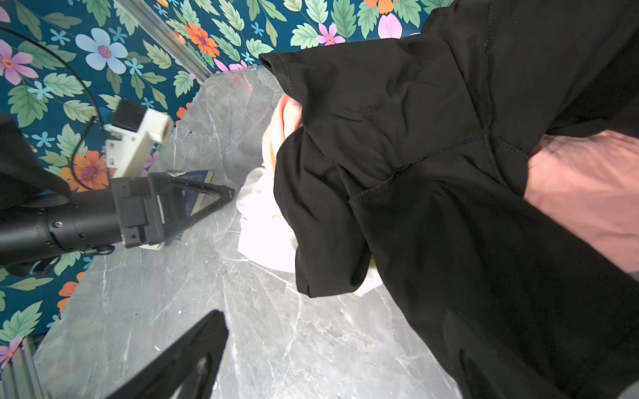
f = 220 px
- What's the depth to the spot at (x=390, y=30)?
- About 39.1 centimetres.
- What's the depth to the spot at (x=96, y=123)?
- About 54.0 centimetres.
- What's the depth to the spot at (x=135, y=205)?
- About 21.3 centimetres.
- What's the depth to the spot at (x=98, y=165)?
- About 55.3 centimetres.
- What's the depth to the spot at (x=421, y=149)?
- About 22.0 centimetres.
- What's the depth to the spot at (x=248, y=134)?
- About 44.6 centimetres.
